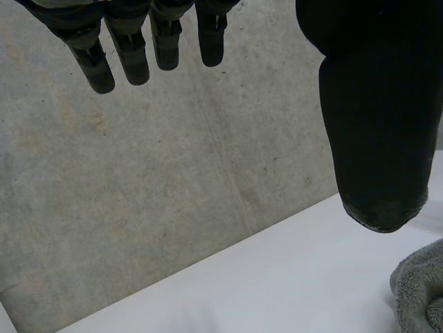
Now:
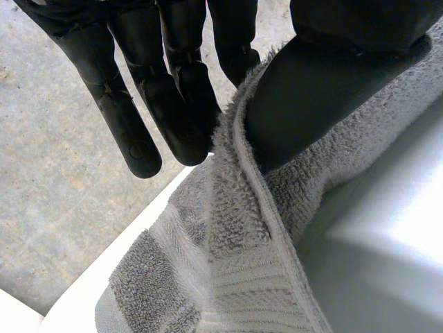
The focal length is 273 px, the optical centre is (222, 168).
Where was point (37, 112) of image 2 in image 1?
[109, 160]
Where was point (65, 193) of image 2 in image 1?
[99, 239]
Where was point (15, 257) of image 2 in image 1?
[30, 282]
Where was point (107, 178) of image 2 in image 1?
[141, 239]
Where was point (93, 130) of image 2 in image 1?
[148, 192]
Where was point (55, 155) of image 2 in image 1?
[106, 202]
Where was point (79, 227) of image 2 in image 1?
[97, 274]
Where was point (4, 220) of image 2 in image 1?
[38, 244]
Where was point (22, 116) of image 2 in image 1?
[96, 159]
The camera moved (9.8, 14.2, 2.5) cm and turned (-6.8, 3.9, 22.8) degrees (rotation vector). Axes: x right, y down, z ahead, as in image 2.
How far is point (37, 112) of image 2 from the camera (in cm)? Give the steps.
In image 1: (109, 160)
Lens distortion: small
Corrected for the turn = (109, 160) rotated by (6.8, -3.9, -22.8) degrees = (86, 177)
Disparity in y = 177 - 112 = 65 px
Pixels from centre = 177 - 168 = 9 px
Depth = (focal length * move down - pixels from centre * move ahead) / disparity = (273 * 14.2 - 9 * 2.5) / 65 = (3876.6 - 22.5) / 65 = 3854.1 / 65 = 59.3 cm
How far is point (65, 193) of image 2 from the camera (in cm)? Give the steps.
In image 1: (99, 239)
Lens distortion: small
Corrected for the turn = (99, 239) rotated by (6.8, -3.9, -22.8) degrees = (112, 253)
Disparity in y = 253 - 193 = 60 px
Pixels from centre = 253 - 168 = 85 px
Depth = (focal length * move down - pixels from centre * move ahead) / disparity = (273 * 14.2 - 85 * 2.5) / 60 = (3876.6 - 212.5) / 60 = 3664.1 / 60 = 61.1 cm
